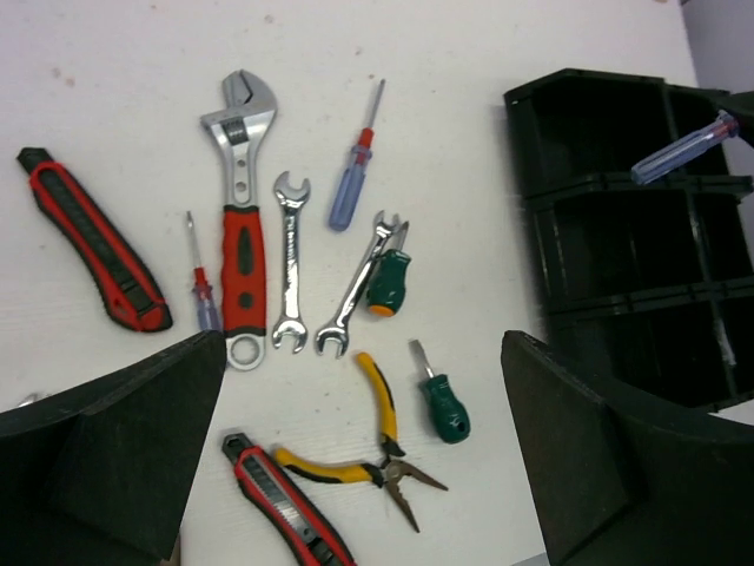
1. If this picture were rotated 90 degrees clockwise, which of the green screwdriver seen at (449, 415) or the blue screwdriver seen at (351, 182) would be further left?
the green screwdriver
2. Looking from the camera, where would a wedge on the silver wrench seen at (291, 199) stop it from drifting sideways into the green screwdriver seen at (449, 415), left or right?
right
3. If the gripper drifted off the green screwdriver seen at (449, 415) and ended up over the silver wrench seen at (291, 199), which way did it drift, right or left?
left
